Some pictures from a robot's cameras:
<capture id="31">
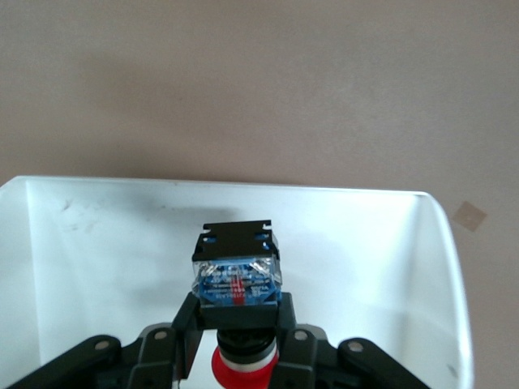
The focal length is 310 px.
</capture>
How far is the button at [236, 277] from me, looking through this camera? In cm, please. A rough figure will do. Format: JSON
{"result_cm": 13}
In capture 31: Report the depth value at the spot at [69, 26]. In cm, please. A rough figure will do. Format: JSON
{"result_cm": 32}
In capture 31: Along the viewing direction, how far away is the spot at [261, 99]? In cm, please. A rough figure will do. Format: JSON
{"result_cm": 32}
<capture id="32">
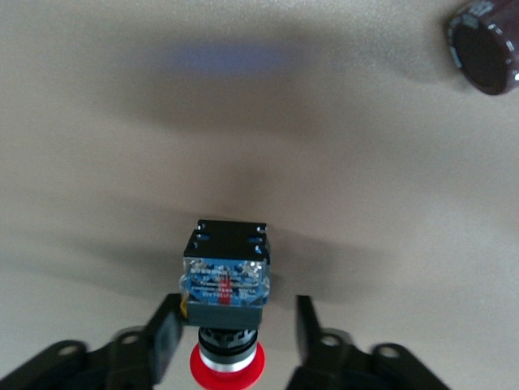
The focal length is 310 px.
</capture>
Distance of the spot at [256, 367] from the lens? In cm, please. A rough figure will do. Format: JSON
{"result_cm": 16}
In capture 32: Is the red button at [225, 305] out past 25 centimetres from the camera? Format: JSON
{"result": false}
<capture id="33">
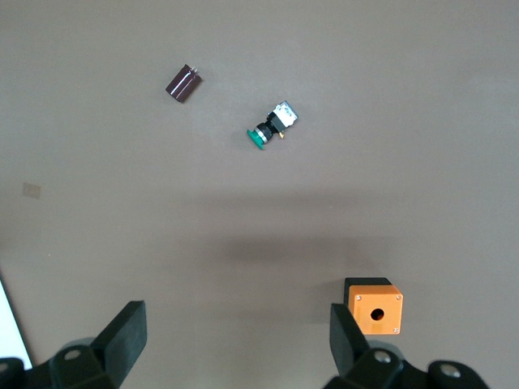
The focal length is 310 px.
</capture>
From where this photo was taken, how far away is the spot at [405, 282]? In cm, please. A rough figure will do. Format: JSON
{"result_cm": 56}
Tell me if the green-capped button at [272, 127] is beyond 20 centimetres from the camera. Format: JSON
{"result": true}
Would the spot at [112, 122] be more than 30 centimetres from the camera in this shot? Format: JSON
{"result": true}
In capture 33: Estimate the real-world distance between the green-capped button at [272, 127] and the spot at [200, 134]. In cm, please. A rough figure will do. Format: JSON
{"result_cm": 12}
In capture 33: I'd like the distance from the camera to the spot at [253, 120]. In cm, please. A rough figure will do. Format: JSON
{"result_cm": 51}
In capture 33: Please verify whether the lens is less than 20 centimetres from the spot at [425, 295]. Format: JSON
{"result": false}
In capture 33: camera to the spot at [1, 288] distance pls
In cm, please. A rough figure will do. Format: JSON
{"result_cm": 56}
